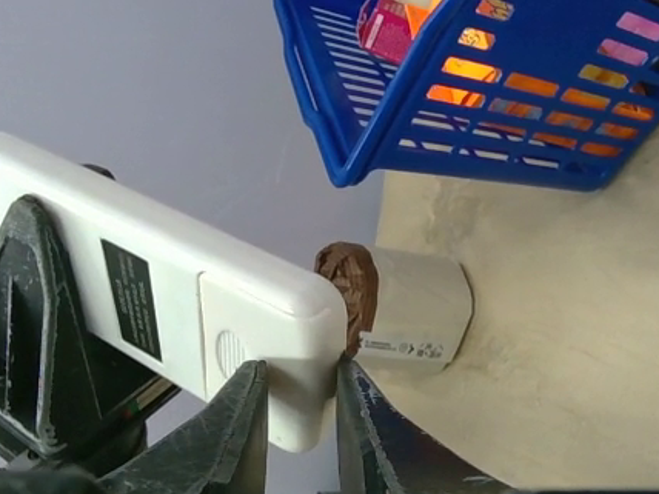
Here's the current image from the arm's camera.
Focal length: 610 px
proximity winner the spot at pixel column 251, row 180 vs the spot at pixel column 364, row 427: The spot at pixel column 364, row 427.
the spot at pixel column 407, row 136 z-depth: 35.1 centimetres.
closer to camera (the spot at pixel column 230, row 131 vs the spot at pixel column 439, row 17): The spot at pixel column 439, row 17.
